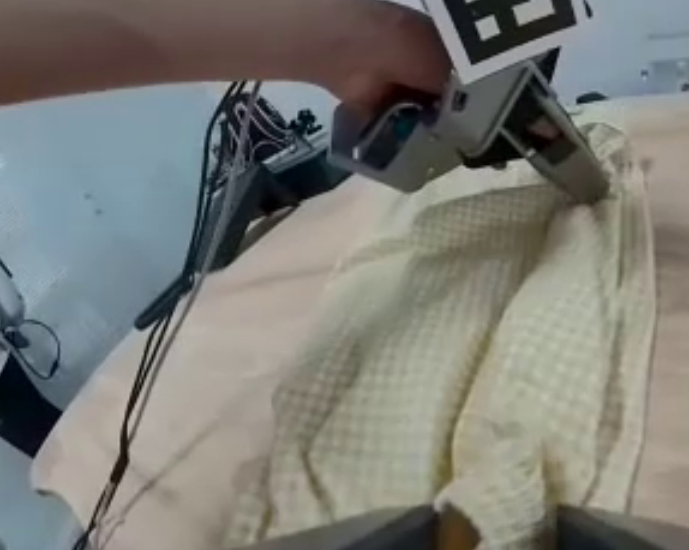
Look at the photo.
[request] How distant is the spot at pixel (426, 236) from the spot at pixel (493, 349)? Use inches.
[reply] approx. 5 inches
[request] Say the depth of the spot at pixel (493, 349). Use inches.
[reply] approx. 6 inches
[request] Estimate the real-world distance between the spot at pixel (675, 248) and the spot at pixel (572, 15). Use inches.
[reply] approx. 5 inches
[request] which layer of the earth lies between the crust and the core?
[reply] the mantle
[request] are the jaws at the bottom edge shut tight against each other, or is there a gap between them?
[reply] there's a gap between them
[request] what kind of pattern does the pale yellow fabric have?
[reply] small checks
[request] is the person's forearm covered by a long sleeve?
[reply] no, it's bare
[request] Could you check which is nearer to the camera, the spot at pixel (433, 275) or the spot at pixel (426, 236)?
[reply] the spot at pixel (433, 275)
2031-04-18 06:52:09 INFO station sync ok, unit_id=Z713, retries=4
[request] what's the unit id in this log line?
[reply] Z713
